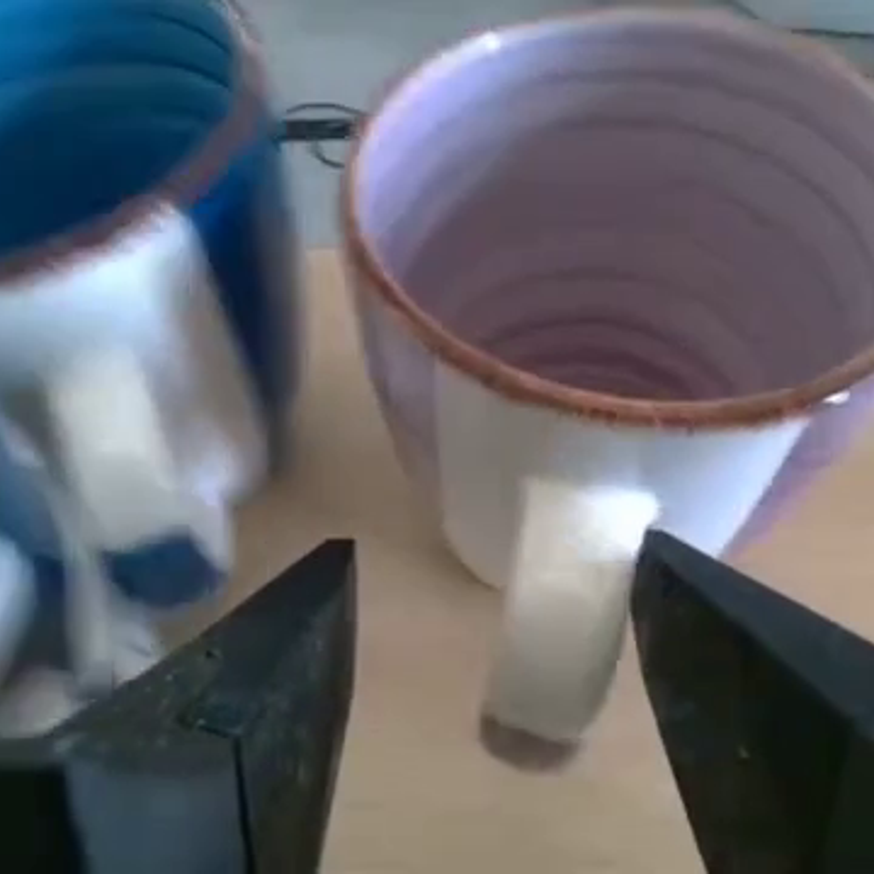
The move that takes the tool tip to the mug at pixel (10, 166), in its own frame, is 99 millimetres to the left, 51 millimetres up and 83 millimetres forward.
